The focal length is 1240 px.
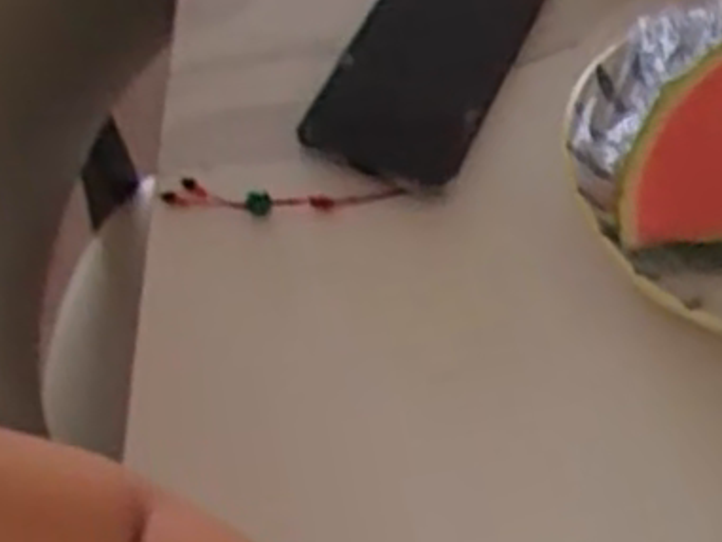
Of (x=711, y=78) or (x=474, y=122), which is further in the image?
(x=474, y=122)

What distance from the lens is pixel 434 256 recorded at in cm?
54.5

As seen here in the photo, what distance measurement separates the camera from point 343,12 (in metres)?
0.609

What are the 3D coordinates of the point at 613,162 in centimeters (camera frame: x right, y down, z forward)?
(10.7, -4.6, 52.2)

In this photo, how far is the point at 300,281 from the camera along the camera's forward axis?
550 mm

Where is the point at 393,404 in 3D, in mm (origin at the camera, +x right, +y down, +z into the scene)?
(15, 61, 562)

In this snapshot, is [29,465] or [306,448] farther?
[306,448]

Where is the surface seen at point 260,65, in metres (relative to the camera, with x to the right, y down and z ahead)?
(-0.048, -0.100, 0.599)

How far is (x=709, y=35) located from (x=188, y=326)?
0.265 metres

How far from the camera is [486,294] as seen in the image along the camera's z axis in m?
0.543

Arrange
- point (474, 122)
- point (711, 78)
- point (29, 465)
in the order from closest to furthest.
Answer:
1. point (29, 465)
2. point (711, 78)
3. point (474, 122)

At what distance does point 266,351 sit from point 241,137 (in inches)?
3.96

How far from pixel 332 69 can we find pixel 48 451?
0.905ft

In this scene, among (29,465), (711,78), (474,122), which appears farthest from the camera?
(474,122)

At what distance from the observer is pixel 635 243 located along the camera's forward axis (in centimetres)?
50.4

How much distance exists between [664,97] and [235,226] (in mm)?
195

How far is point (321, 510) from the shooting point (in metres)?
0.572

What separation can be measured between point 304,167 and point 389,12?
0.334 feet

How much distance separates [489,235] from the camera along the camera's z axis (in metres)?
0.540

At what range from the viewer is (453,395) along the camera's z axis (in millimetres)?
557

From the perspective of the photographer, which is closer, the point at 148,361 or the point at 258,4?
the point at 148,361

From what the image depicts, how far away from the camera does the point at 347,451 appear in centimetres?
56.8

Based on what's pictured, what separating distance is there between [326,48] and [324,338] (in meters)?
0.147
